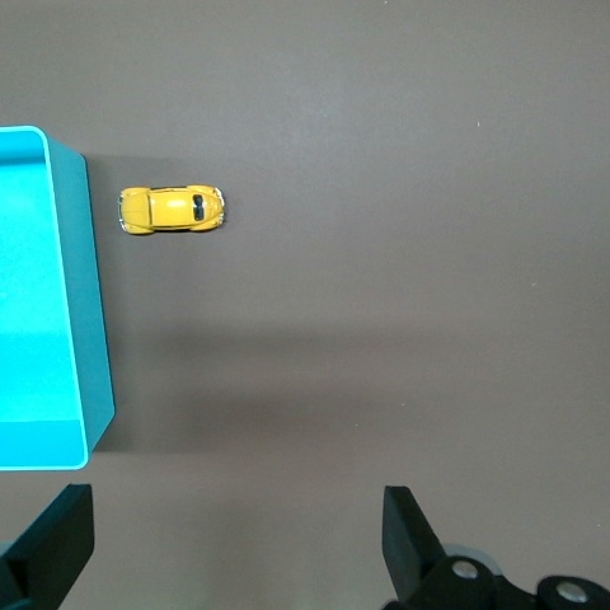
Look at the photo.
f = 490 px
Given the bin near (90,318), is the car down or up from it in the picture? Up
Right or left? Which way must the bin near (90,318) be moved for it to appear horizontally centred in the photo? Right
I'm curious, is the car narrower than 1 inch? No
